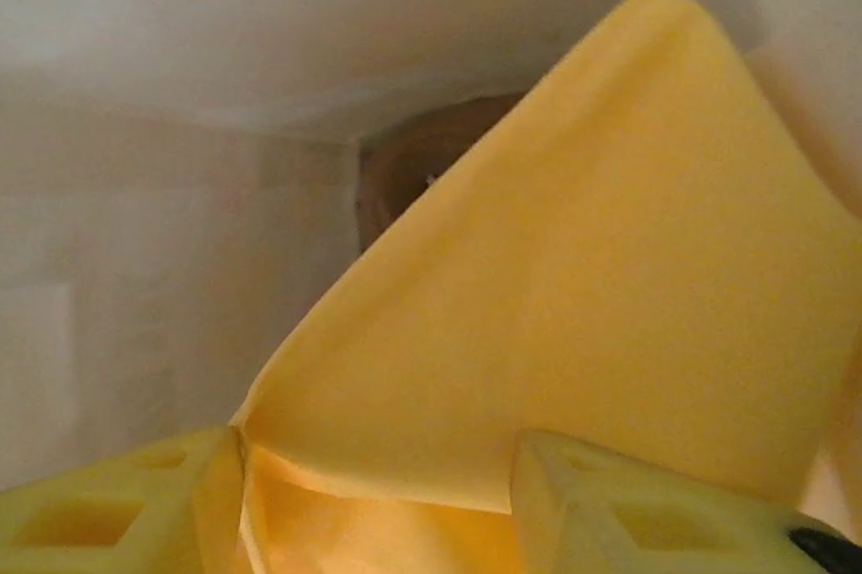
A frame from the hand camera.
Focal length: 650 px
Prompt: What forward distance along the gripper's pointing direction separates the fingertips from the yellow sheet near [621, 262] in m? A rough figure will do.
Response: about 0.01 meters

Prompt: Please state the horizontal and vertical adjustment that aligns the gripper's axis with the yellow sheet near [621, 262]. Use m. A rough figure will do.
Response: right 0.03 meters; up 0.03 meters

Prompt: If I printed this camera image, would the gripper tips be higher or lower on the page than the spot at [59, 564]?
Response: higher

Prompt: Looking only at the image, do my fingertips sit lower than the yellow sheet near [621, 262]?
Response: yes

